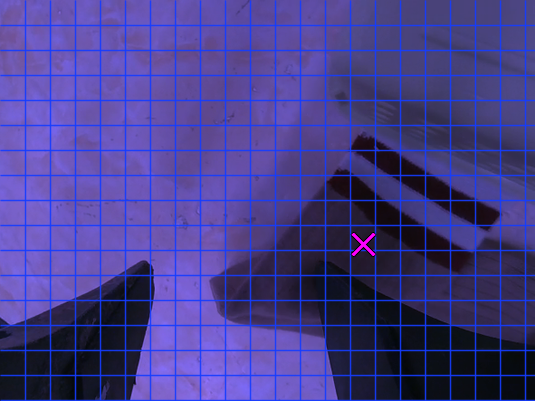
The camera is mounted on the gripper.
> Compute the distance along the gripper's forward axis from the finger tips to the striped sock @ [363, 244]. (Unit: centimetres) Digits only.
1.3
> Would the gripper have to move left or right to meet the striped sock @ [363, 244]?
right
